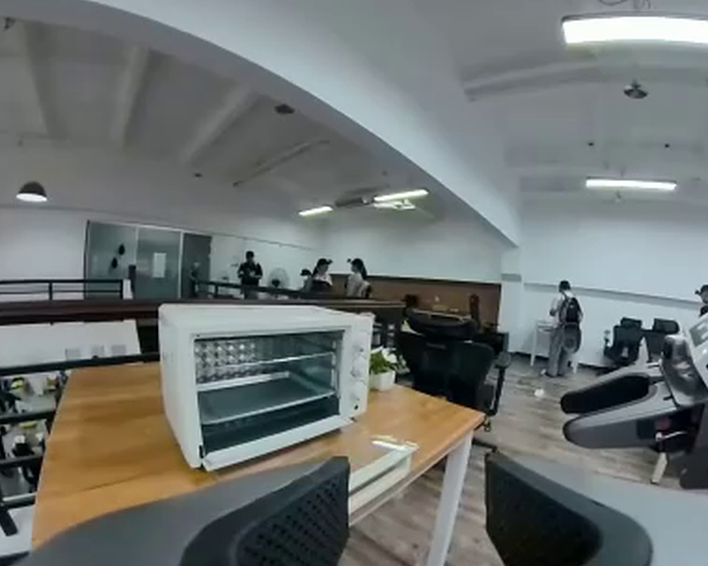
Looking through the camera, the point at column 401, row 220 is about 6.12 m away.
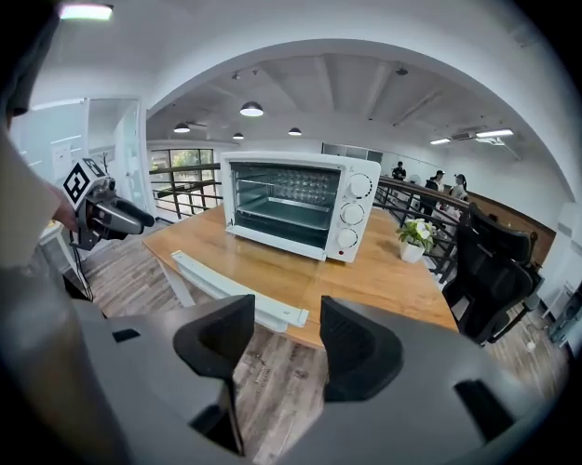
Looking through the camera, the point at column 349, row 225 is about 0.31 m away.
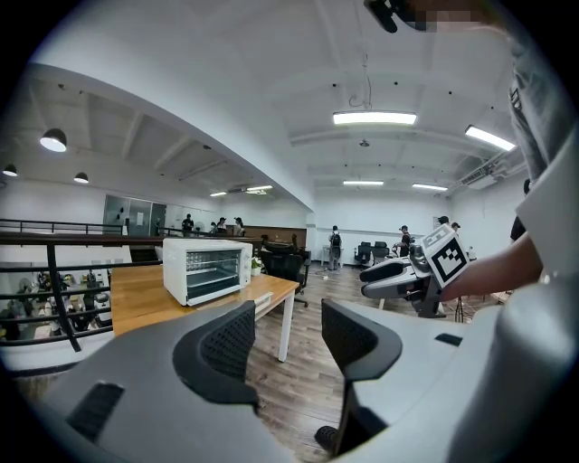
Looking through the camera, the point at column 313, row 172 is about 4.56 m away.
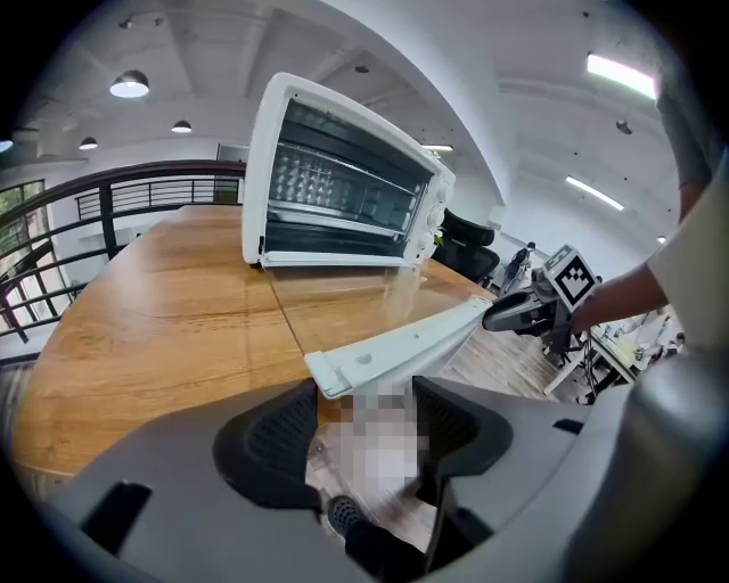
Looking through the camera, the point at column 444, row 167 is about 0.31 m away.
